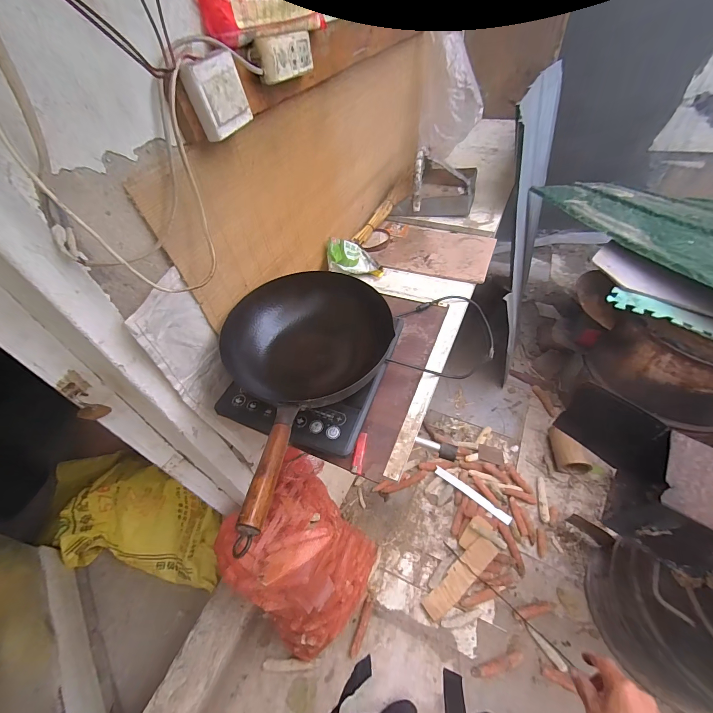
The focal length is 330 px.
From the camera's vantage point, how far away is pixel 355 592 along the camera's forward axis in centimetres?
101.0

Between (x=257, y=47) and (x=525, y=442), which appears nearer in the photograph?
(x=257, y=47)

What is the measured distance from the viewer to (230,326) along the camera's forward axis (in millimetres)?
635

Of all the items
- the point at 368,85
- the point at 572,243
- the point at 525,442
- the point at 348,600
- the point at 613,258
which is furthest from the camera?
the point at 572,243

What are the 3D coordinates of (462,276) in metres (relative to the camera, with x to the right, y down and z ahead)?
(0.292, -0.223, 0.912)

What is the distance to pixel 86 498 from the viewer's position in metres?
1.294

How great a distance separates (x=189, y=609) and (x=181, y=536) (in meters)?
0.252

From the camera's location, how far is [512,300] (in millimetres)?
1319

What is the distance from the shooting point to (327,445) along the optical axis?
0.569 meters

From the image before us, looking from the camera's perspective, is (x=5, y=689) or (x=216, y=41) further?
(x=5, y=689)

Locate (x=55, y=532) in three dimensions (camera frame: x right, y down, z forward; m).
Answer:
(-1.118, 0.654, 1.218)

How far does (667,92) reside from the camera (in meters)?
1.856

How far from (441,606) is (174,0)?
1526 millimetres

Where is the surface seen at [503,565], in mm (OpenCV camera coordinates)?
(512, 728, 1147)

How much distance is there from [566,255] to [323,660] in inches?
105.64

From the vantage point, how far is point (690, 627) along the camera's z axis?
716 millimetres

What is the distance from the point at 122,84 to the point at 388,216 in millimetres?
823

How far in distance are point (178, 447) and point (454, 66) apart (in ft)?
4.544

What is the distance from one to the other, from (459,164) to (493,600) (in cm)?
165.1

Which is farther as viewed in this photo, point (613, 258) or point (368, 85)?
point (613, 258)

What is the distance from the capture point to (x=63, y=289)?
0.406 metres

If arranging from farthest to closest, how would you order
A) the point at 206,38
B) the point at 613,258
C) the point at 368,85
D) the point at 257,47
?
1. the point at 613,258
2. the point at 368,85
3. the point at 257,47
4. the point at 206,38

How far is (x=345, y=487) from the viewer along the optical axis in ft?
4.385
